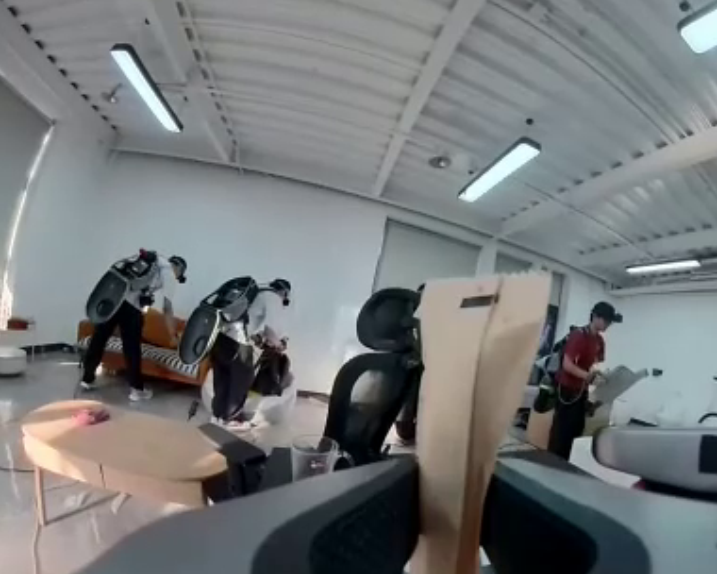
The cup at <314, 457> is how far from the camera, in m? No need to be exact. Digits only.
0.44
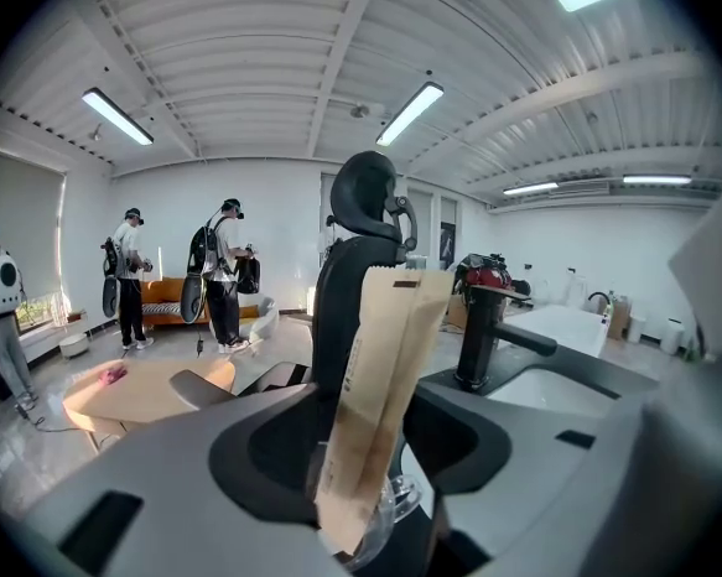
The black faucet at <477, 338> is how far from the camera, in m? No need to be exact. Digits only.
0.29
